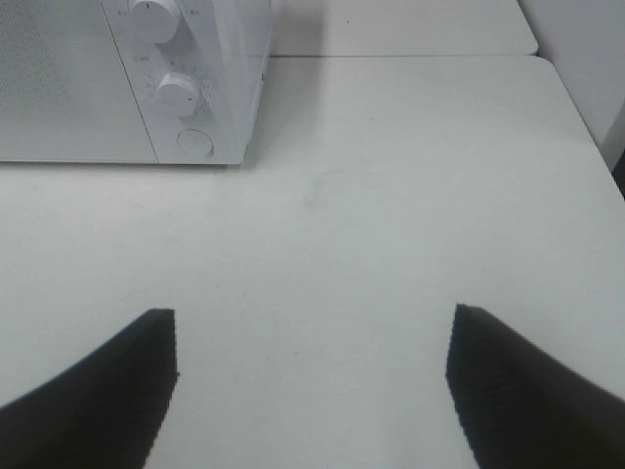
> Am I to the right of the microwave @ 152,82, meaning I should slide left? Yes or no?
yes
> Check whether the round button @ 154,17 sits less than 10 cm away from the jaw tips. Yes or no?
no
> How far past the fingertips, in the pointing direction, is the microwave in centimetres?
37.1 cm
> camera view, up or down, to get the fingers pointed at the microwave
up
